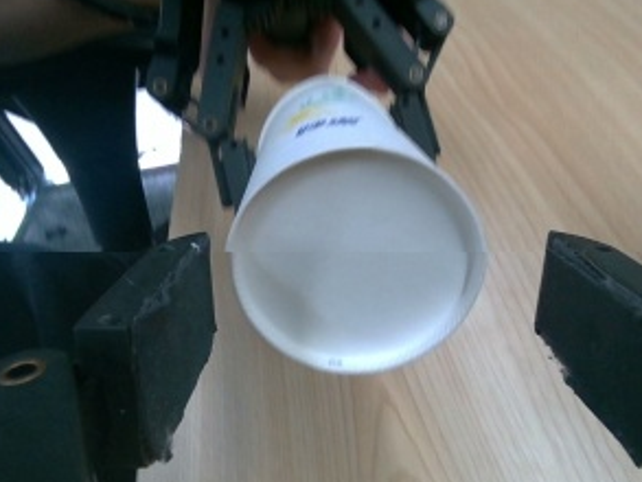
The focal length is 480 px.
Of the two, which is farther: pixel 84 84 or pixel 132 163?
pixel 132 163

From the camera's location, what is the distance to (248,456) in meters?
0.187

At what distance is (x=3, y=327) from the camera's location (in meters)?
0.278

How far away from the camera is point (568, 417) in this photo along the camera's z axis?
0.179 m

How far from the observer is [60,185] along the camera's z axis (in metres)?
1.404

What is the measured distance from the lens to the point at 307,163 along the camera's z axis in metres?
0.109

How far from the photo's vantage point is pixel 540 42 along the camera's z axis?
0.355 meters

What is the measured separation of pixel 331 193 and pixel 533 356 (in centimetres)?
13.5

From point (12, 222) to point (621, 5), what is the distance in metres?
1.426

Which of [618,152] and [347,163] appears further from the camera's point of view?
[618,152]

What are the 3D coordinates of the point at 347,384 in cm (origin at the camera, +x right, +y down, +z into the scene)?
(1.1, 6.0, 20.0)

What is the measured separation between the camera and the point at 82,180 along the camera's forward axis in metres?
0.475

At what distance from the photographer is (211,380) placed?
211 millimetres

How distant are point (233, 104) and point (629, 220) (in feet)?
0.663

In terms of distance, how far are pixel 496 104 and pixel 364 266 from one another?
24.4 centimetres

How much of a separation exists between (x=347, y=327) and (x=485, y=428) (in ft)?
0.316

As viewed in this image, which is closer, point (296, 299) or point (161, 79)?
point (296, 299)

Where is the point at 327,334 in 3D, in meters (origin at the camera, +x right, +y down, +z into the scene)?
(0.002, 0.023, 0.120)

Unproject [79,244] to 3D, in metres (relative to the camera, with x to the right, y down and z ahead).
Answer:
(-0.619, 0.008, 1.239)

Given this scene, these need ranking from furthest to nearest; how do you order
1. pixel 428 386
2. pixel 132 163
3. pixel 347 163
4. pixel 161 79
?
pixel 132 163 > pixel 428 386 > pixel 161 79 > pixel 347 163

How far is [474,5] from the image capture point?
407 mm

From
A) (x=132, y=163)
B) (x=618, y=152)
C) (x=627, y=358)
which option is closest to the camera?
(x=627, y=358)

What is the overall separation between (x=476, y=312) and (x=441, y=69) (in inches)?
8.32
